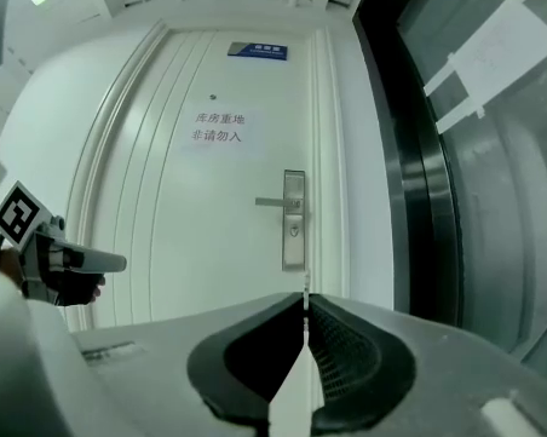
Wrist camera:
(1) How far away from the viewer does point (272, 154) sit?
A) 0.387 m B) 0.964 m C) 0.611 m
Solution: C
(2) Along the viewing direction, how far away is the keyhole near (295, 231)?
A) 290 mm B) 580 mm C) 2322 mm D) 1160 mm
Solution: B
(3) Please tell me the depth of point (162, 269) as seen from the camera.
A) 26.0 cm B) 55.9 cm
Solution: B
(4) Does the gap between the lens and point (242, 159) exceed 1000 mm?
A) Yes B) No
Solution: B
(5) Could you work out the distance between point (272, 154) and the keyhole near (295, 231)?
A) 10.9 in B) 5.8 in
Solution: A
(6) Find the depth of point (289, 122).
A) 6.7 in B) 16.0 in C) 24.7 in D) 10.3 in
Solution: C
